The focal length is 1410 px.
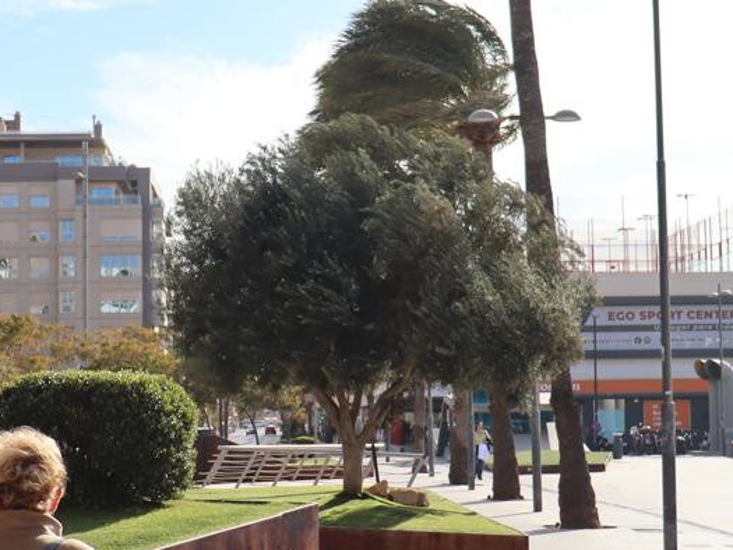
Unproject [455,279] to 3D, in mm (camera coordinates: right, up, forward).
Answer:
(1040, -61, 16634)

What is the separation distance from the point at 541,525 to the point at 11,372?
132 ft

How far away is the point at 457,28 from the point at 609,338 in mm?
46012

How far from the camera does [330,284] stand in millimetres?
16755

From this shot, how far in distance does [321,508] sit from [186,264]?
3.48 m

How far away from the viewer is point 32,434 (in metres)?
3.56

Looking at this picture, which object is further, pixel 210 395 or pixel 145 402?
pixel 210 395

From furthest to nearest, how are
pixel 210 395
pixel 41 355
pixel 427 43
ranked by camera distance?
pixel 41 355
pixel 427 43
pixel 210 395

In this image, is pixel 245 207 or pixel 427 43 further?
pixel 427 43

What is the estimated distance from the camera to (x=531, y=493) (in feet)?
95.4

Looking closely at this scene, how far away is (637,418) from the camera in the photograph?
230 feet

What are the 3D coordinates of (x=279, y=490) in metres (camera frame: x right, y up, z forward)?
(-1.14, -2.84, 18.40)

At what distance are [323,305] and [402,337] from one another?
108 cm

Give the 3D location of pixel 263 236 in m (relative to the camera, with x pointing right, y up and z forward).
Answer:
(-1.26, 0.47, 17.09)

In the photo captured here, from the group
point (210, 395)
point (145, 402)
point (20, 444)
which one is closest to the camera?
point (20, 444)

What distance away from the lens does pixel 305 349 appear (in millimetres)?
16832

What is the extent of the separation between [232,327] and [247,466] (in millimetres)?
7089

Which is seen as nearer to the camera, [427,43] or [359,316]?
[359,316]

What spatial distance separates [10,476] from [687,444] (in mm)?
56268

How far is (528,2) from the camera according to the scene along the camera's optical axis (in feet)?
70.0

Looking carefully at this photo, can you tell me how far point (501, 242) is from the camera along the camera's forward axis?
17669mm

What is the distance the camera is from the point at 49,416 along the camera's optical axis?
1164 cm

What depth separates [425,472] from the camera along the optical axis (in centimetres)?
3958
